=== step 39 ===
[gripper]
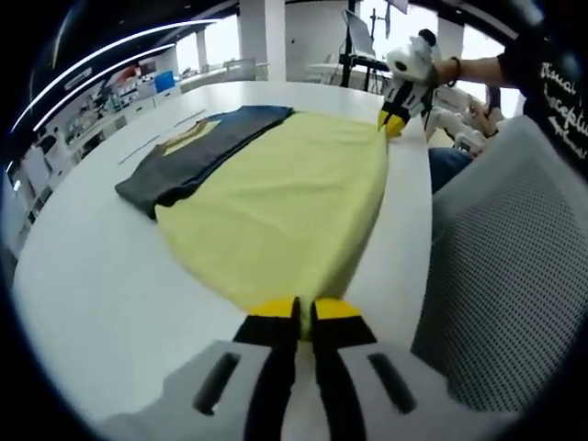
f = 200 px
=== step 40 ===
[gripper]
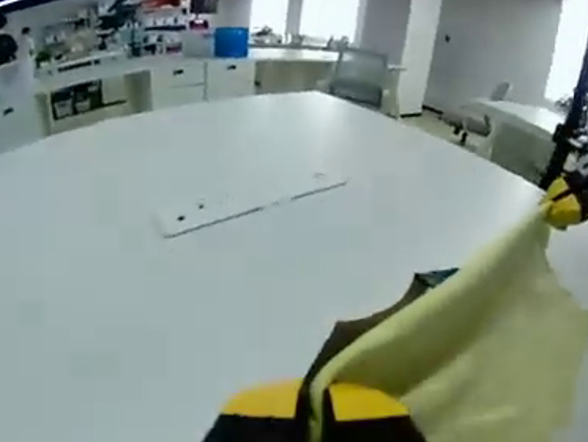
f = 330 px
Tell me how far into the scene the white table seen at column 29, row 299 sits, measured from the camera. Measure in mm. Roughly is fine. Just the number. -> 258
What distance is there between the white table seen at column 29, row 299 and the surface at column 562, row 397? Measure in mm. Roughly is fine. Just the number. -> 519
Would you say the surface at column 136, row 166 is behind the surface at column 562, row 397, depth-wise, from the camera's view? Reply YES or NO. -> YES
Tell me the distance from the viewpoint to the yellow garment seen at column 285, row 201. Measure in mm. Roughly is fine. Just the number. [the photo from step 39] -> 193
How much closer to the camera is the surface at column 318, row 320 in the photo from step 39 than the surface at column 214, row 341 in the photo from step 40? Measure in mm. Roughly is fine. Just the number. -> 167
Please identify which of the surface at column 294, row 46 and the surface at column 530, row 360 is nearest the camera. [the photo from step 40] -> surface at column 530, row 360
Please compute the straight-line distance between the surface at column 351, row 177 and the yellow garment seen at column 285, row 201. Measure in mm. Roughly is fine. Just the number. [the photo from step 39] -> 84
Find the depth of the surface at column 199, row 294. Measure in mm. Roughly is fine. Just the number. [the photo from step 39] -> 127
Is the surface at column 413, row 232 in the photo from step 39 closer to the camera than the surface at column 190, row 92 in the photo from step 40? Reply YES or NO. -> YES
